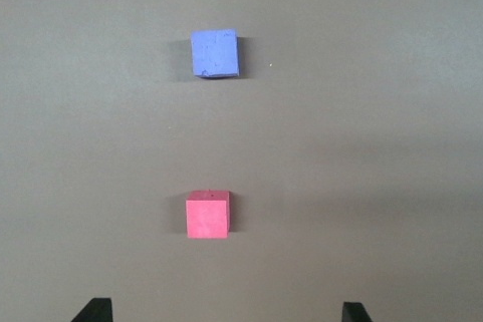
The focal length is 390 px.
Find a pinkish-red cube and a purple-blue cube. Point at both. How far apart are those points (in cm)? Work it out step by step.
Pinkish-red cube: at (207, 214), depth ≈ 57.6 cm
Purple-blue cube: at (215, 53), depth ≈ 53.2 cm
Difference across the image ≈ 22.4 cm
Depth difference = 57.6 - 53.2 = 4.4 cm
Distance = √(difference across the image² + depth difference²) = √(22.4² + 4.4²) = 22.8 cm
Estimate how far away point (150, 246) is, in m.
0.649
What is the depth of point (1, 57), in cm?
59.0
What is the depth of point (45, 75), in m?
0.595
